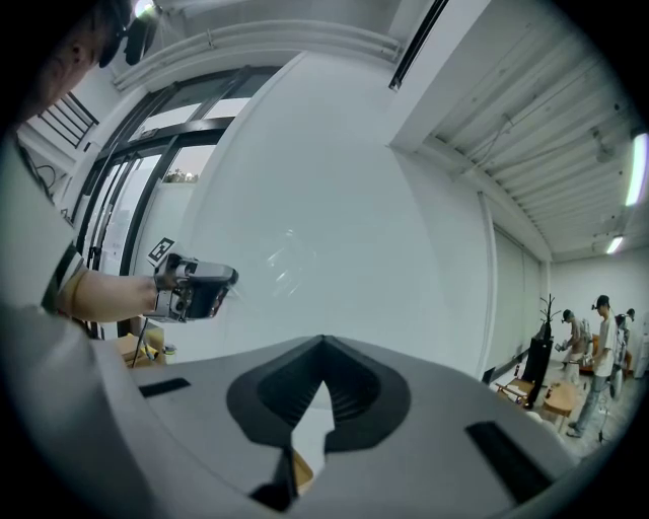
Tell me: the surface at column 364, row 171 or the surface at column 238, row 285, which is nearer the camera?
The surface at column 238, row 285.
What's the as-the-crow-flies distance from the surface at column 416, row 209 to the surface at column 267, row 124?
I'd say 117.6 cm.
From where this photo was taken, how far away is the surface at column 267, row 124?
It's 82.1 cm away.
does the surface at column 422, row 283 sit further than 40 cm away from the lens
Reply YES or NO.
YES
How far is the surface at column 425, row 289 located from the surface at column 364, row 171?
About 81.7 cm apart.
